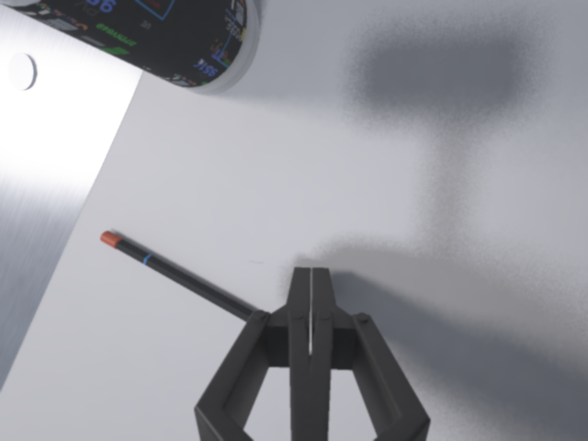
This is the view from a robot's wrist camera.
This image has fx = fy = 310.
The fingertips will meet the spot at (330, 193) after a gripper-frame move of 9 millimeters to the right, 46 millimeters up and 18 millimeters forward.
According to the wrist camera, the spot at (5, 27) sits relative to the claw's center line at 136 millimeters up.
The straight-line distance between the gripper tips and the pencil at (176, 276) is 84 millimeters.
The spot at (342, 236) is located 31 millimeters from the end effector's fingertips.
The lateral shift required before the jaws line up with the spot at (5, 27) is 219 millimeters to the left.
